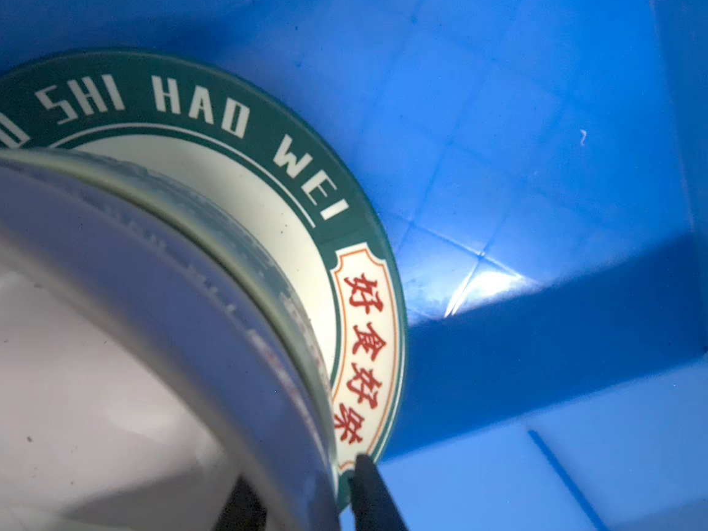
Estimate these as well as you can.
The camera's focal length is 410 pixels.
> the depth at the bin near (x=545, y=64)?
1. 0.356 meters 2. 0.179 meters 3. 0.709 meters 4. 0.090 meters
2. 0.179 meters
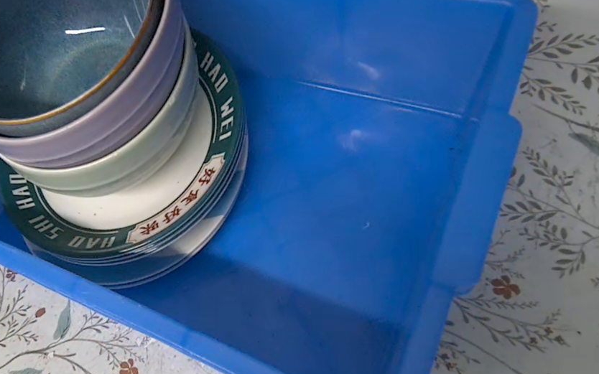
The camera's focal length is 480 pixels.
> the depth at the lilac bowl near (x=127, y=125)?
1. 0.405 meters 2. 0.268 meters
2. 0.268 meters
